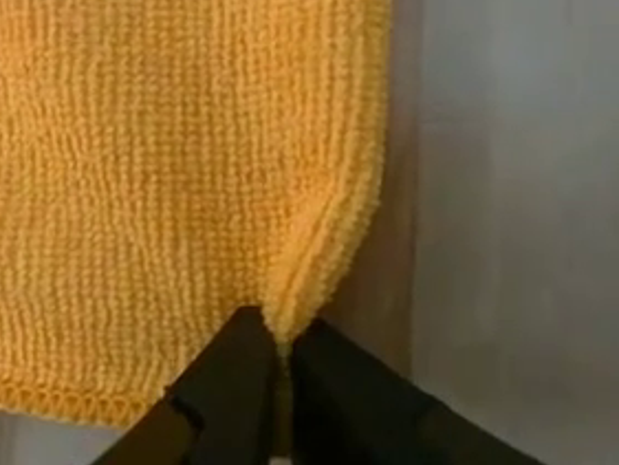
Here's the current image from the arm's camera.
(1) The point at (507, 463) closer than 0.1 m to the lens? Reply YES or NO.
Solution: YES
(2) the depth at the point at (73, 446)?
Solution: Looks like 0.113 m.
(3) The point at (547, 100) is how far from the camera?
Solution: The point at (547, 100) sits about 0.102 m away.
